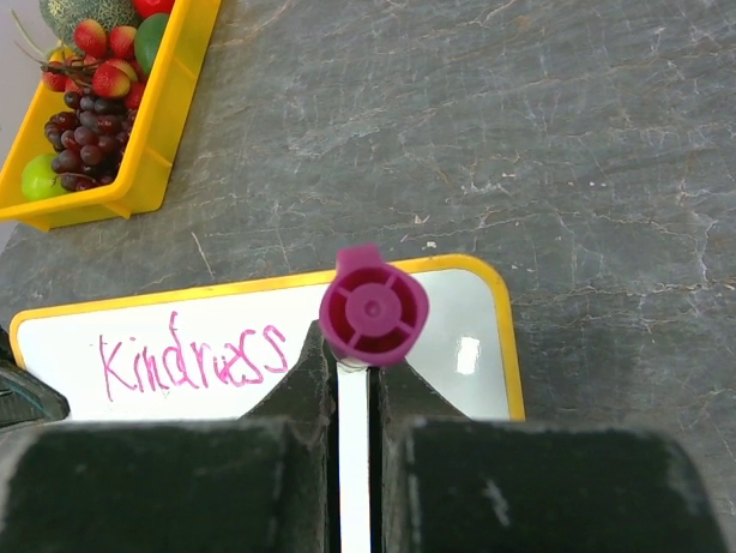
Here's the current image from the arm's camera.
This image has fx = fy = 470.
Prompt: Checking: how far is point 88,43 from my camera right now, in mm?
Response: 543 mm.

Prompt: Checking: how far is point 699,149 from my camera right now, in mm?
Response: 298 mm.

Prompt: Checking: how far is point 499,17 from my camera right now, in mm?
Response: 406 mm.

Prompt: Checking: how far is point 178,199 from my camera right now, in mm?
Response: 500 mm.

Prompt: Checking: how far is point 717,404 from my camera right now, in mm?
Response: 247 mm.

